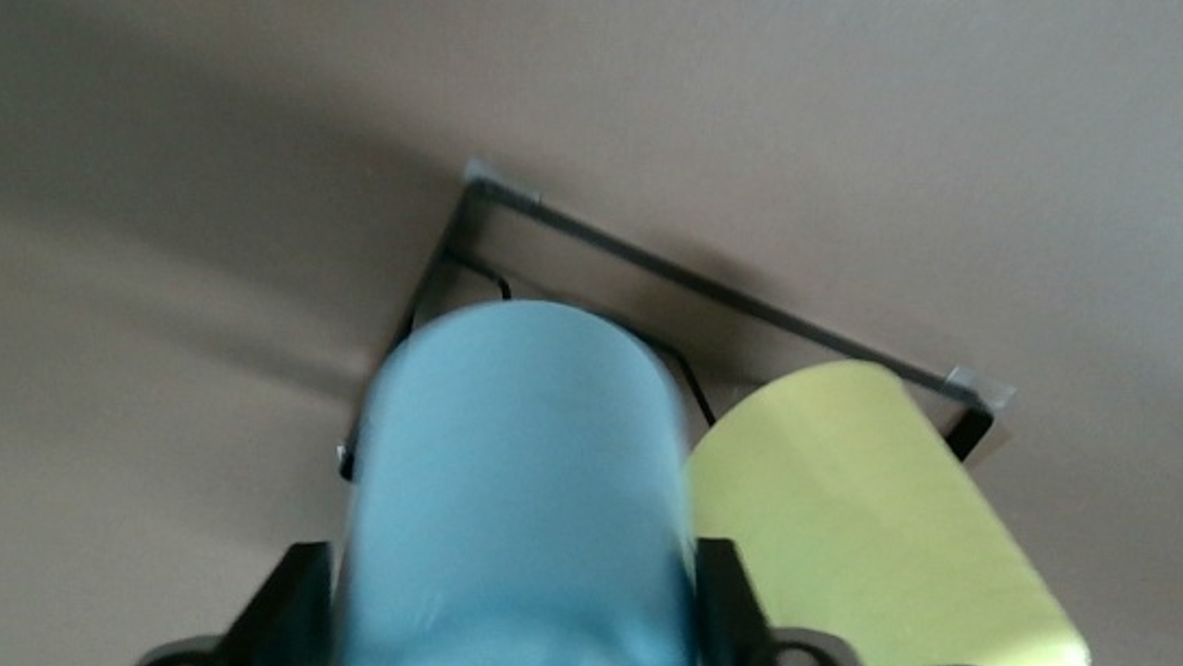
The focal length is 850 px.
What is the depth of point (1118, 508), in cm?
38.5
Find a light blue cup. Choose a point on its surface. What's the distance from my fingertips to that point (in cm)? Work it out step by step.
Where the fingertips would meet: at (515, 574), depth ≈ 16.4 cm
Light blue cup: at (514, 627), depth ≈ 12.0 cm
Ahead = object depth - fingertip depth = 12.0 - 16.4 = -4.4 cm
Right of the fingertips ≈ 0.3 cm
Down from the fingertips ≈ -0.9 cm
Distance = sqrt(ahead^2 + right^2 + down^2) = sqrt((-4.4)^2 + 0.3^2 + (-0.9)^2) = 4.5 cm
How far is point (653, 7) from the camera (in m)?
0.27
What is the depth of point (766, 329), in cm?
32.7
